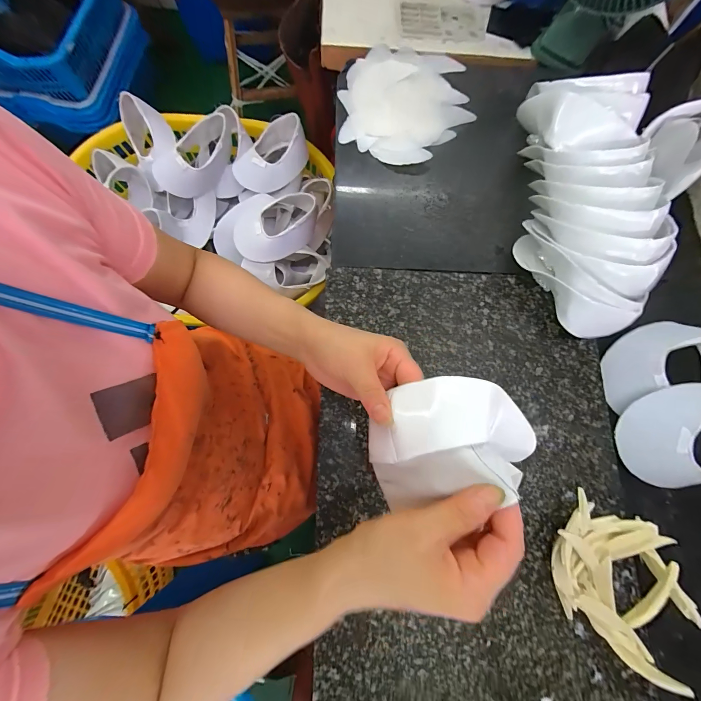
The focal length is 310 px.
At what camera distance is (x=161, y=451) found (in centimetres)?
24.0

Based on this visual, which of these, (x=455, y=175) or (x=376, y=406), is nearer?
(x=376, y=406)

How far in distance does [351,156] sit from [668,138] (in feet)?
1.320

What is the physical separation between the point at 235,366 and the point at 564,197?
468 millimetres

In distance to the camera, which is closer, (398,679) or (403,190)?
(398,679)

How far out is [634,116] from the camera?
35.4cm

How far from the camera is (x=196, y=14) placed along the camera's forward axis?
4.195 ft

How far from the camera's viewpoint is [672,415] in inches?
13.94

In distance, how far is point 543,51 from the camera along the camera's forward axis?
519 millimetres

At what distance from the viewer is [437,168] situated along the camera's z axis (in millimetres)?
454

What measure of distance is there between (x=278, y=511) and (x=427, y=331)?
1.085ft

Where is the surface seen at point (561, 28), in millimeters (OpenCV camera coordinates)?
(338, -516, 501)

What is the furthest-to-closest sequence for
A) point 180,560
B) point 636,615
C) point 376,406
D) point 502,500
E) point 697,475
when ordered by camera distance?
point 180,560
point 697,475
point 636,615
point 376,406
point 502,500

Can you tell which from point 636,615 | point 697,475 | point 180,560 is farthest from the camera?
point 180,560

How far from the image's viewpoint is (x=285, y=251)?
61.0 cm

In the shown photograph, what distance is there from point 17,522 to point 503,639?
1.377 feet

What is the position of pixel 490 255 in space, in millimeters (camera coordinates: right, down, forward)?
(188, -128, 421)

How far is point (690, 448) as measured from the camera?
346mm

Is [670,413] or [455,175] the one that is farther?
[455,175]

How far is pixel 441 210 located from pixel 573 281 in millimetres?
192

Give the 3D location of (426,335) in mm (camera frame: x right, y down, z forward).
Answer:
(96, -19, 392)

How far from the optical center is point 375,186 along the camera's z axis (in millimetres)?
450

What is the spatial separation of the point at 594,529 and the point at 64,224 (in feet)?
1.706
